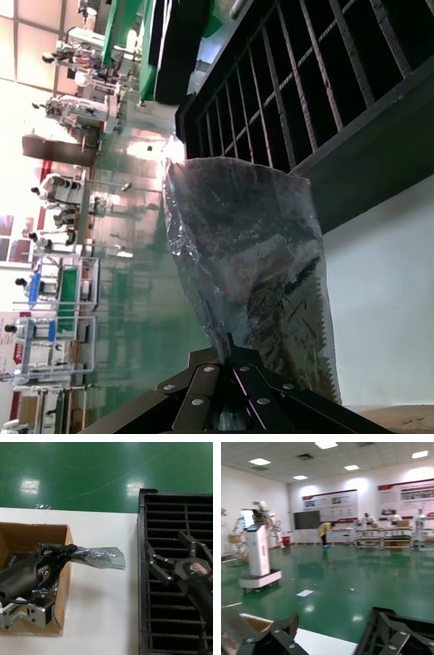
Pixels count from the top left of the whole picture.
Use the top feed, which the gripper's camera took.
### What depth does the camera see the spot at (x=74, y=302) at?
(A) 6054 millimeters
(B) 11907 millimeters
A

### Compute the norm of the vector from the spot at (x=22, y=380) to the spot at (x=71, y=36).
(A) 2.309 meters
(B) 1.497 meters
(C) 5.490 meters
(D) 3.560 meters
C

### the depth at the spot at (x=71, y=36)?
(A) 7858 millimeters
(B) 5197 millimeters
B

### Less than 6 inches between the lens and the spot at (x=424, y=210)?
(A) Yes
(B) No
B

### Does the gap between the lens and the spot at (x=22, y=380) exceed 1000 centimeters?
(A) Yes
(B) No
B

